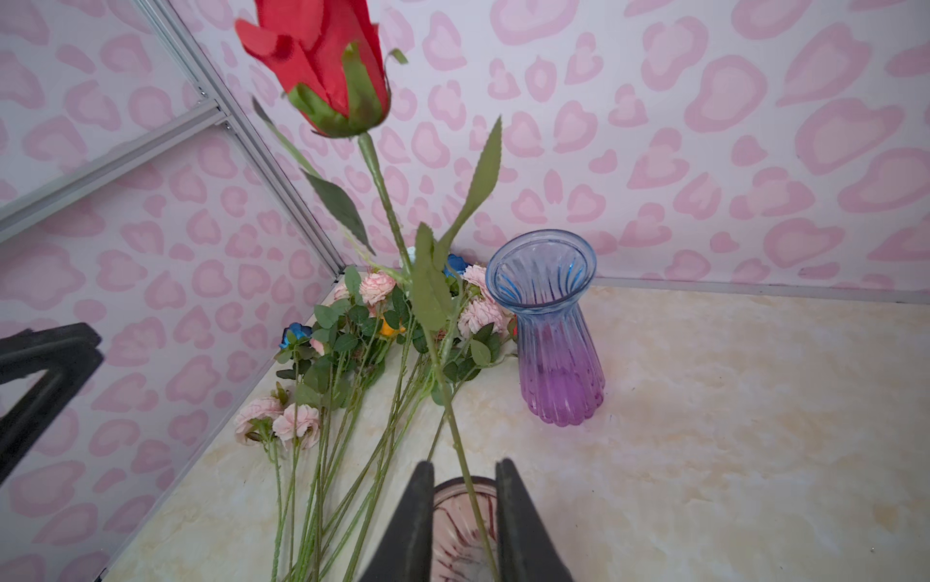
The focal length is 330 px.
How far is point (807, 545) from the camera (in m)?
0.28
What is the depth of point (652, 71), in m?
0.36
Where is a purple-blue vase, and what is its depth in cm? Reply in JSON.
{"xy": [566, 366], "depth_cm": 33.7}
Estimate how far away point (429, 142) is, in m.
0.53
